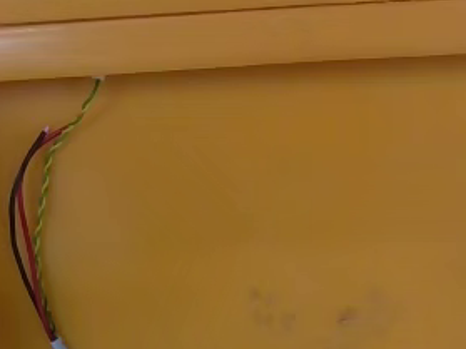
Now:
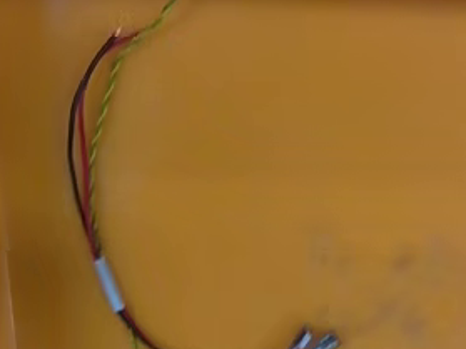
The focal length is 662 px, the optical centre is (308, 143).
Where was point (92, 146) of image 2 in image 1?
[36, 235]
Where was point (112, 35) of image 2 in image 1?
[42, 132]
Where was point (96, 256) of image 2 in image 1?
[52, 337]
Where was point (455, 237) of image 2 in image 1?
[389, 288]
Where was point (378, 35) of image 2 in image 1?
[289, 108]
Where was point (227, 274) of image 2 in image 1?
[178, 343]
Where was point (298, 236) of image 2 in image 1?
[239, 301]
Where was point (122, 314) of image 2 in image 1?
out of view
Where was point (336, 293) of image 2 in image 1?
out of view
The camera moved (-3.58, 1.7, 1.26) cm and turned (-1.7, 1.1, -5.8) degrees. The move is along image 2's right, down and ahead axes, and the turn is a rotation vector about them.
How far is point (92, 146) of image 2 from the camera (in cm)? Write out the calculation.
In image 1: (36, 235)
Lens distortion: small
With the camera's turn undone = (36, 235) rotated by (1.7, -1.1, 5.8) degrees = (15, 187)
Shift in x = 15 - 92 = -77 px
Pixels from centre = 15 - 308 = -293 px
Depth = (focal length · move right - pixels from centre · move ahead) / shift = (662 · (-3.58) - (-293) · 1.26) / (-77) = (-2369.96 - (-369.18)) / (-77) = -2000.78 / (-77) = 26.0 cm
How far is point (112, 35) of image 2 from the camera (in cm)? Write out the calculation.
In image 1: (42, 132)
Lens distortion: small
With the camera's turn undone = (42, 132) rotated by (1.7, -1.1, 5.8) degrees = (30, 84)
Shift in x = 30 - 112 = -82 px
Pixels from centre = 30 - 308 = -278 px
Depth = (focal length · move right - pixels from centre · move ahead) / shift = (662 · (-3.58) - (-278) · 1.26) / (-82) = (-2369.96 - (-350.28)) / (-82) = -2019.68 / (-82) = 24.6 cm
